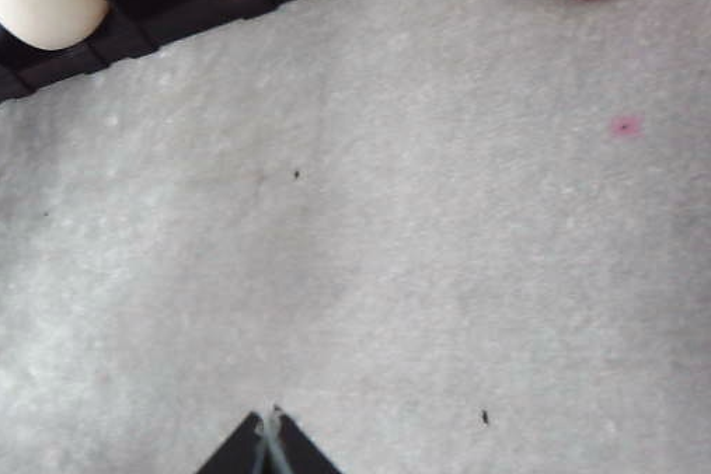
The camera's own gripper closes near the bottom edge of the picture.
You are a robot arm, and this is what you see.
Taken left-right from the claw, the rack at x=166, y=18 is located 7 cm left.
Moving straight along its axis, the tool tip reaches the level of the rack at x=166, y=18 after 35 cm.
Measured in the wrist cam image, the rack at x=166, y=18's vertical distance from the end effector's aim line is 10 cm up.
